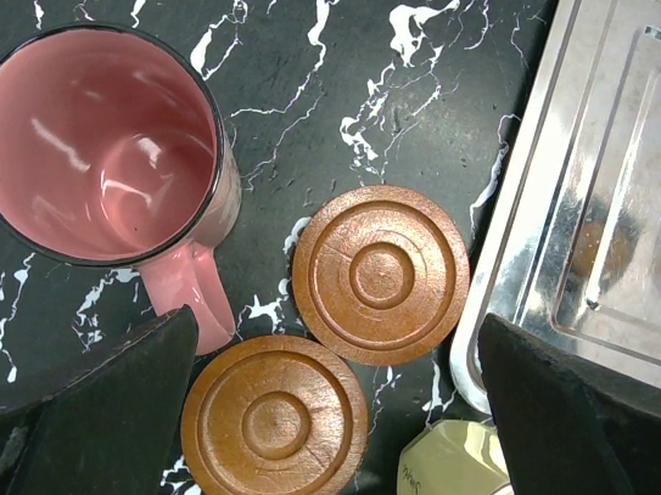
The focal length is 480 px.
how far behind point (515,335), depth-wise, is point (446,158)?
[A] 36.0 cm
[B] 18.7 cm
B

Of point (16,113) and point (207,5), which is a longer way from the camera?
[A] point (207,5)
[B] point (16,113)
A

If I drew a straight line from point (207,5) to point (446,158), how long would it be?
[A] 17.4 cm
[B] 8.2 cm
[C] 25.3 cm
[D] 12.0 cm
A

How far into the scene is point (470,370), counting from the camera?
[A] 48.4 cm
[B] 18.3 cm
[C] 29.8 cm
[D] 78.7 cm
C

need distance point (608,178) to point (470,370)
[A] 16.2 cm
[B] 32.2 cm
A

